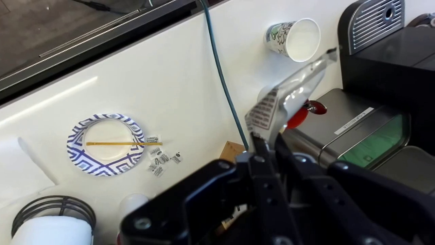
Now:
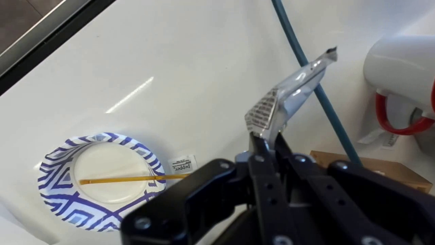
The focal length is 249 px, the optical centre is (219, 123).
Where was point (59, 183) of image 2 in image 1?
[77, 141]
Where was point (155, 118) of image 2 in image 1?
[143, 109]
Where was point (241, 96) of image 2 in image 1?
[193, 104]
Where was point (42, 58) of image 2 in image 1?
[86, 66]
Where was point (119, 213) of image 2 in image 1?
[109, 166]
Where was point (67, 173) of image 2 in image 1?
[81, 136]
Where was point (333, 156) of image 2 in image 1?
[238, 145]
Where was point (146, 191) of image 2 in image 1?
[128, 153]
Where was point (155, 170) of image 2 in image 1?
[140, 139]
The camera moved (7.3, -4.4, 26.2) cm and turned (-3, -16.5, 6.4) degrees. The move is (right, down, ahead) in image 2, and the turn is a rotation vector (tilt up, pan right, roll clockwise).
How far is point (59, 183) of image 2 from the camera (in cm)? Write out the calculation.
Same point in image 1: (77, 141)
Lens distortion: small
Without the rotation = (77, 141) rotated by (3, 16.5, -6.4) degrees = (163, 137)
Parallax in x = 163 - 59 = 104 px
Pixels from centre = 163 - 219 = -56 px
Depth = (focal length × move right - pixels from centre × move ahead) / parallax = (249 × 7.3 - (-56) × 26.2) / 104 = (1817.7 - (-1467.2)) / 104 = 3284.9 / 104 = 31.6 cm
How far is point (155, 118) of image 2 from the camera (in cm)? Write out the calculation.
Same point in image 1: (143, 109)
Lens distortion: small
Without the rotation = (143, 109) rotated by (3, 16.5, -6.4) degrees = (215, 101)
Parallax in x = 215 - 155 = 60 px
Pixels from centre = 215 - 219 = -4 px
Depth = (focal length × move right - pixels from centre × move ahead) / parallax = (249 × 7.3 - (-4) × 26.2) / 60 = (1817.7 - (-104.8)) / 60 = 1922.5 / 60 = 32.0 cm
